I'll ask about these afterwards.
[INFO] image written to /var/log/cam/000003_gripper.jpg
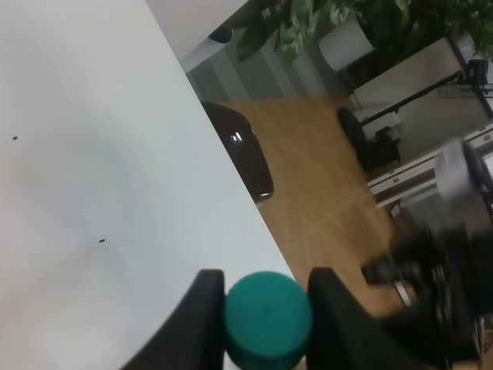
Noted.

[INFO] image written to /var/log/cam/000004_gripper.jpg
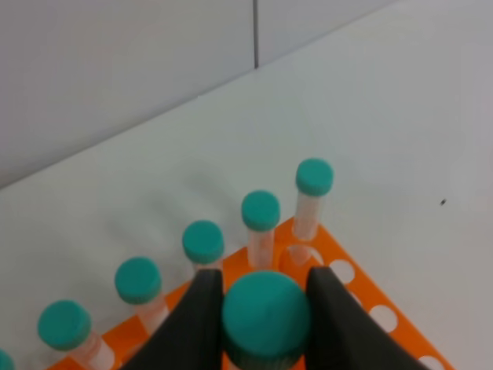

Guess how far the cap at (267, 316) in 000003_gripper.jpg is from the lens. 11 cm.
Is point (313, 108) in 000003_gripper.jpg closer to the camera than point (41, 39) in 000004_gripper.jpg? No.
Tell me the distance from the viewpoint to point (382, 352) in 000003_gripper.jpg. 8 cm.
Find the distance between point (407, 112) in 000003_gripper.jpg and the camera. 389 cm.
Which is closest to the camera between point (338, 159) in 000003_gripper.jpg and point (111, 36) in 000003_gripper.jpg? Point (111, 36) in 000003_gripper.jpg.
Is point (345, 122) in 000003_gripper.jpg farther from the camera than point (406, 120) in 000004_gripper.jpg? Yes.
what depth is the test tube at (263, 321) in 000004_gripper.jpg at 10 cm.
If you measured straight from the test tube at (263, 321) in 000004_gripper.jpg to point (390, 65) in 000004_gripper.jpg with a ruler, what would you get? 49 cm.
